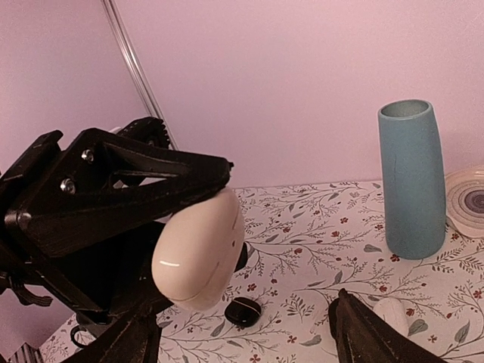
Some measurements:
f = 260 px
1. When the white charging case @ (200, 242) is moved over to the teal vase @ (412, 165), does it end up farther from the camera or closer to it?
Farther.
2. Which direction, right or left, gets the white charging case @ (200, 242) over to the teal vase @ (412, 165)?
Right.
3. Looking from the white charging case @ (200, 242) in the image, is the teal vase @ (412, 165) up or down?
Up.
